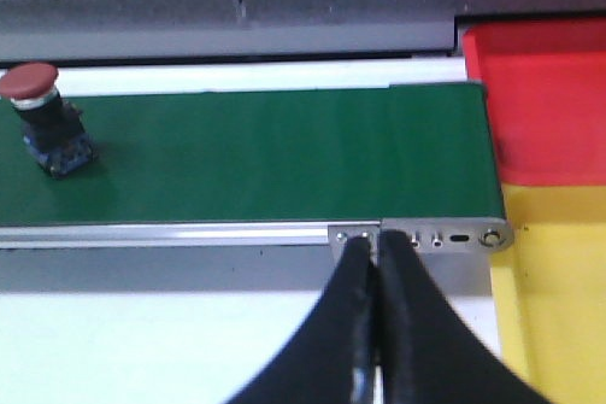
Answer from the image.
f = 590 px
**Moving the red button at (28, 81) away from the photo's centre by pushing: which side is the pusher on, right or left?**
right

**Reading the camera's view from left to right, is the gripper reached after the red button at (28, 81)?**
yes

